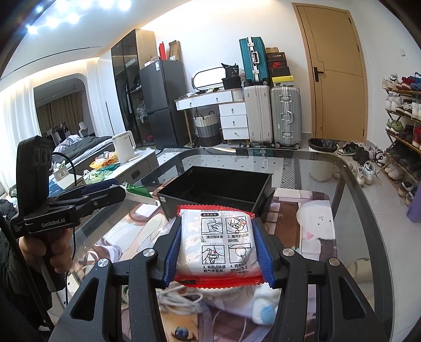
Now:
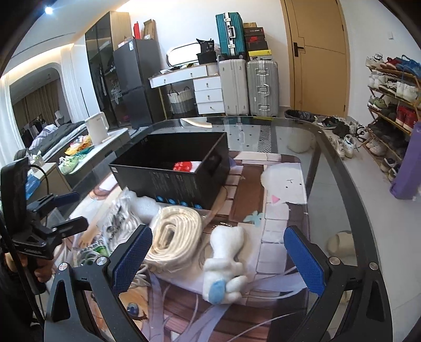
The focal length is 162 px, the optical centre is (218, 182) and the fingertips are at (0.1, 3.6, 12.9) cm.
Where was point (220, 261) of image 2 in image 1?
[269, 290]
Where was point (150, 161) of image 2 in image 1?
[196, 194]
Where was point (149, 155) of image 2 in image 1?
[192, 187]
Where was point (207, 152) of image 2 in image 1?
[258, 194]
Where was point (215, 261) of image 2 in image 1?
[265, 291]
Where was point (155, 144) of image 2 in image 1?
[200, 177]
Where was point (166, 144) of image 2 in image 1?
[212, 179]
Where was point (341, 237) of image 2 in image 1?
[359, 264]
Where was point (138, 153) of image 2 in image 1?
[183, 184]
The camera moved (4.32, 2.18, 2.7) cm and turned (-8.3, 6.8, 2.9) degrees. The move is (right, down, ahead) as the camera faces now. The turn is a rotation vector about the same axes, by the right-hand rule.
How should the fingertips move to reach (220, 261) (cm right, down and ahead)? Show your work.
Match in image 1: (269, 290)
Lens distortion: too large to triangulate
Depth ≈ 12.9 cm
Right of the camera ≈ 0.1 cm
Down from the camera ≈ 6.9 cm
Offset = (right, down, depth) − fingertips = (0.1, 6.9, 12.9) − (0.1, 3.6, 12.9) = (0.0, 3.3, 0.0) cm
Between the fingers? no
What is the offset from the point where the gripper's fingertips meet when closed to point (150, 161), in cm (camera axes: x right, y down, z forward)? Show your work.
Match in image 1: (196, 194)
Lens distortion: too large to triangulate
Depth ≈ 32.4 cm
Right of the camera ≈ -14.6 cm
Down from the camera ≈ -4.5 cm
Offset = (right, down, depth) − fingertips = (-14.6, -4.5, 32.4) − (0.1, 3.6, 12.9) = (-14.7, -8.1, 19.5) cm
Between the fingers? no
